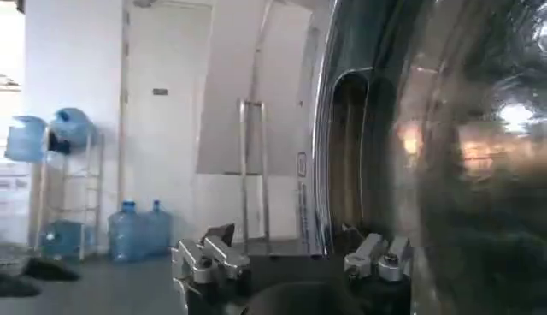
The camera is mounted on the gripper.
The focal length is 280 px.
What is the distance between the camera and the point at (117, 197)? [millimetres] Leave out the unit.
2040
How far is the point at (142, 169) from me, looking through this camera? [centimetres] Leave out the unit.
211.4
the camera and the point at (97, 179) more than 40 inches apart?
yep
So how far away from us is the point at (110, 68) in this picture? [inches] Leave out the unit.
83.7
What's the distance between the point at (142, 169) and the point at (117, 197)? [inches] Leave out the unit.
10.1
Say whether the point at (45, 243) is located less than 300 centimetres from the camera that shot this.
yep
